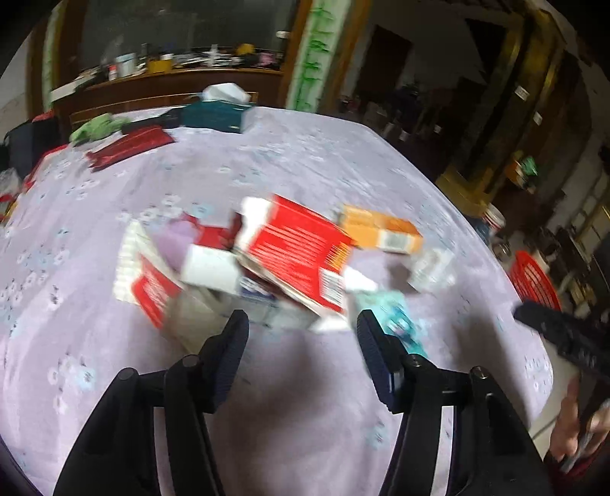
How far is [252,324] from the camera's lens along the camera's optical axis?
0.19m

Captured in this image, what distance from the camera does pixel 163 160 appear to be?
12.41 inches

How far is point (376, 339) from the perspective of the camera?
3.44 inches

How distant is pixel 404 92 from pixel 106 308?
11.405 feet

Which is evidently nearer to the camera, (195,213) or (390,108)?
(195,213)

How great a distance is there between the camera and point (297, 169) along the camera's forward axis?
1.226 feet

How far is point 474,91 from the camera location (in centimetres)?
195.8

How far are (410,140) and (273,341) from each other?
3.52m

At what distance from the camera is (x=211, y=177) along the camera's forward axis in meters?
0.31

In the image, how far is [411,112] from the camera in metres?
2.49

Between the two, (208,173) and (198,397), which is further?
(208,173)

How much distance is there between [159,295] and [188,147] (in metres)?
0.33

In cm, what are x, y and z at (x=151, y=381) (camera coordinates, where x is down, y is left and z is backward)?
(4.6, 5.5, -6.3)

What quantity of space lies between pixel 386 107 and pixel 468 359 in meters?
3.72

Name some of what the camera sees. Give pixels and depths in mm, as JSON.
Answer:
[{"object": "orange box", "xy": [381, 229], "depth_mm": 263}, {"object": "torn red carton", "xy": [297, 248], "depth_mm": 178}, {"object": "teal cartoon packet", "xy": [397, 321], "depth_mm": 192}]

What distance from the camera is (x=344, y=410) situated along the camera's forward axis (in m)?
0.15

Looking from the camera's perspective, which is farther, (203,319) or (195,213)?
(195,213)

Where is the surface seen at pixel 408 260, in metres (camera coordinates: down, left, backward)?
(0.008, -0.136, -0.284)
